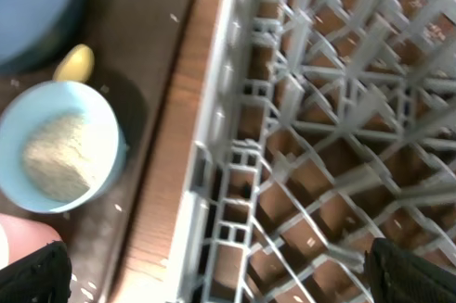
Straight-line range from the fingertips to the light blue cup seen at (53, 98): 25.9 centimetres.
Straight-line range from the fingertips to the pale yellow spoon seen at (73, 69): 29.4 centimetres.
